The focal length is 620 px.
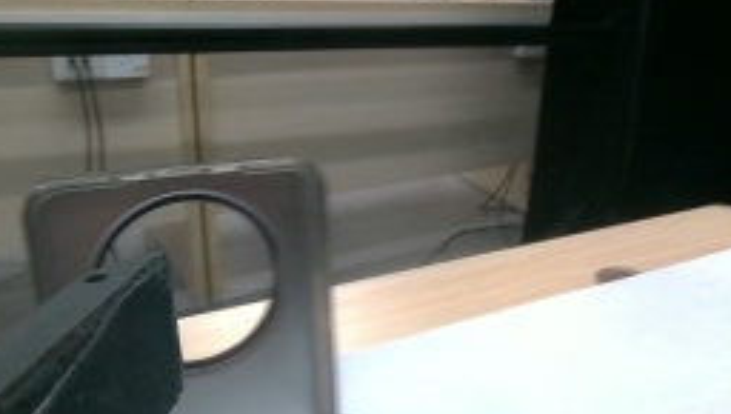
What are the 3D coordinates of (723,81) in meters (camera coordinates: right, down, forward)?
(0.843, -0.296, 1.412)

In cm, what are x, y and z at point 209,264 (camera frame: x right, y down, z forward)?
(-37.2, 14.0, 151.6)

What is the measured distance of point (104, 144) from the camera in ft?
4.327

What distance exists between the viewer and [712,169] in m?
1.463

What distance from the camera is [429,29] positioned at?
1.163 meters

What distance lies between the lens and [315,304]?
0.193 m

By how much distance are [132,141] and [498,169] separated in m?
1.104

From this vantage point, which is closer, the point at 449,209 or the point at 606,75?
the point at 606,75

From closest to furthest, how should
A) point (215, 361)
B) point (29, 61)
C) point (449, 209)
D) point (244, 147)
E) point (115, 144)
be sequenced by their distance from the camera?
point (215, 361) → point (29, 61) → point (115, 144) → point (244, 147) → point (449, 209)

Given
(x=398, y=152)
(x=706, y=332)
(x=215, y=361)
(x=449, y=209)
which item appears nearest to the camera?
(x=215, y=361)

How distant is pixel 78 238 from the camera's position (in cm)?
16.0

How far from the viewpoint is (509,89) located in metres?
1.836

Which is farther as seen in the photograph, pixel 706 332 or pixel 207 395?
pixel 706 332

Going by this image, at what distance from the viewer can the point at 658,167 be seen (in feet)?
5.104

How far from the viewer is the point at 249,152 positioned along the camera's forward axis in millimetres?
1508

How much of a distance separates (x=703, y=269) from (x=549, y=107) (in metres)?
0.981

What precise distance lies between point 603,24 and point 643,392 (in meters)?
1.212

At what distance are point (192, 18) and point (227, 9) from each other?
0.940ft

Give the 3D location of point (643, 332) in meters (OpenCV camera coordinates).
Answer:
(0.184, 0.083, 0.393)

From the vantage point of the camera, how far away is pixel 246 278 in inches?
61.86

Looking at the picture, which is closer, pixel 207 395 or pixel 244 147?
pixel 207 395

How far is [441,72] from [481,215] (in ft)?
1.832

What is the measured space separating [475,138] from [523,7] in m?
0.389
